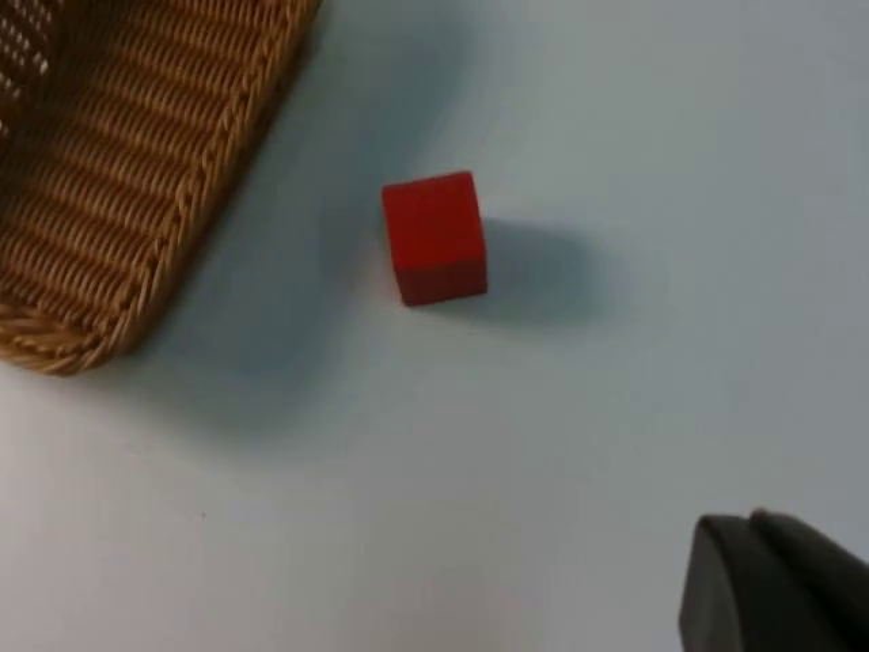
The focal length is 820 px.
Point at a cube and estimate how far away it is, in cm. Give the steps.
Position in the image: (435, 237)
Opposite edges: (425, 178), (447, 301)
Span in the image = √((447 − 425)² + (301 − 178)²) = 125 px
Physical span ≈ 6.9 cm
Depth = focal length × physical span ÷ span in the image = 820 × 6.9 ÷ 125 = 45.3 cm
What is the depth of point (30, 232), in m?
0.485
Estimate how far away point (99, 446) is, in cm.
45.0
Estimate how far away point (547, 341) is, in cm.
45.0
